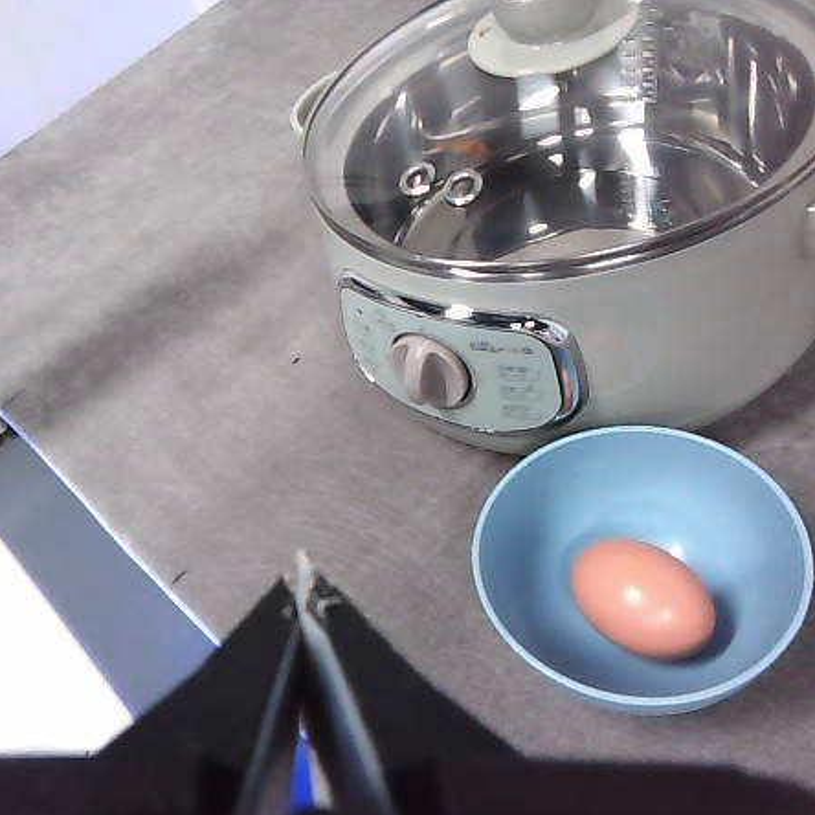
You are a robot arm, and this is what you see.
**Do you know how wide the brown egg at pixel 643,597 is, in meters? Format: JSON**
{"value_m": 0.042}

**the depth at the brown egg at pixel 643,597, in meters? Format: JSON**
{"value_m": 0.329}

**The plate at pixel 529,551 is how far from the camera, in meters? Format: JSON**
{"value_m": 0.368}

**Which one's further back, the steamer at pixel 658,366 or the lid at pixel 566,147? Format: JSON**
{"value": "lid"}

